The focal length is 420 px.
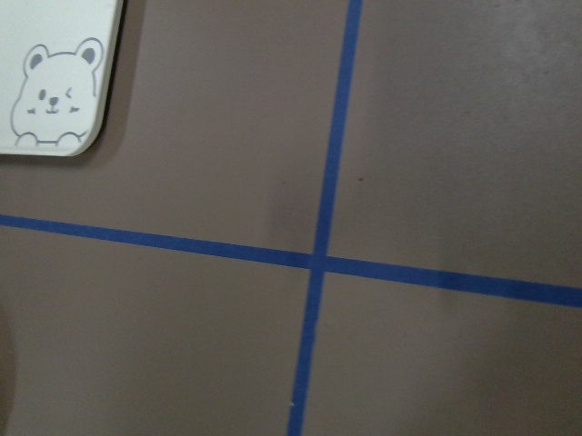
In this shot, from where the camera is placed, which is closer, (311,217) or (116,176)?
(311,217)

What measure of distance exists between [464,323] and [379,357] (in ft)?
0.176

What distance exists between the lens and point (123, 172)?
33.9cm

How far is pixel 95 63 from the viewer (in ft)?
1.166

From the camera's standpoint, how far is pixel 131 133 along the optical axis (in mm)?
341

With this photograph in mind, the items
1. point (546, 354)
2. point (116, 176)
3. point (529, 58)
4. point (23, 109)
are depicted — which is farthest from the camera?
point (23, 109)

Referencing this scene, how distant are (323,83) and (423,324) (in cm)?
17.3

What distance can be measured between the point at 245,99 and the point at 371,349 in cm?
19.5

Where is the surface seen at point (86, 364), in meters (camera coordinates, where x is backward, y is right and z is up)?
(-0.324, -0.159, -0.115)

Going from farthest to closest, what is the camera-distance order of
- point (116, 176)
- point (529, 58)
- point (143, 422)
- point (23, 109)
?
1. point (23, 109)
2. point (116, 176)
3. point (143, 422)
4. point (529, 58)

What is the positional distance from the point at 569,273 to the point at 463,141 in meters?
0.095

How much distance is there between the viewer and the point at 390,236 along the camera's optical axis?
0.865 ft

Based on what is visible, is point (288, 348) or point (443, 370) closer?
point (443, 370)

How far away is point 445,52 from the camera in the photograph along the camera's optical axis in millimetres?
269

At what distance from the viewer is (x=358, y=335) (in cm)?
26.2

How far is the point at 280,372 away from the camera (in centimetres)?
27.4

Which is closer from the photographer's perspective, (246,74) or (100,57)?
(246,74)

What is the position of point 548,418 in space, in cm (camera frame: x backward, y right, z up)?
(-22.4, 13.7, -10.8)

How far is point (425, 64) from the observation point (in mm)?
272

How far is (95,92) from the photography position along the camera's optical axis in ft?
1.153

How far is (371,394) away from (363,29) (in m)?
0.239

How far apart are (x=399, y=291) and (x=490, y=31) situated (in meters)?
0.171

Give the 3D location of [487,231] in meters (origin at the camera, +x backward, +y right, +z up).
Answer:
(-0.246, 0.115, -0.009)
